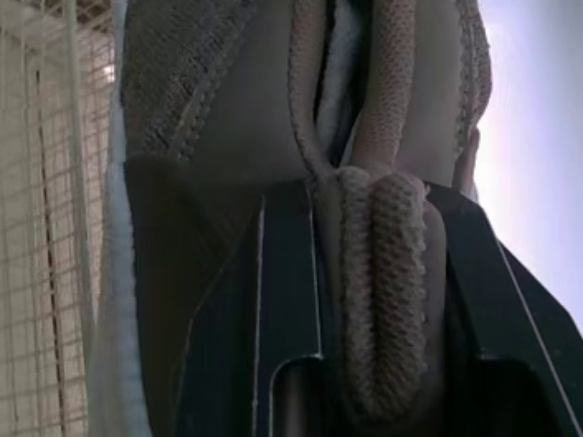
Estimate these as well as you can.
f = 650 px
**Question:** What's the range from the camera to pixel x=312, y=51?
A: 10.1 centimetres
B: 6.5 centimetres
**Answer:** A

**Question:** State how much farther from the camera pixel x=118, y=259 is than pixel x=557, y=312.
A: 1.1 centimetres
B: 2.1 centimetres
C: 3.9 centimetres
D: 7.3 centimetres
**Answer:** C

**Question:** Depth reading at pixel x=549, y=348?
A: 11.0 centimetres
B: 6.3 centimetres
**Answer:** B

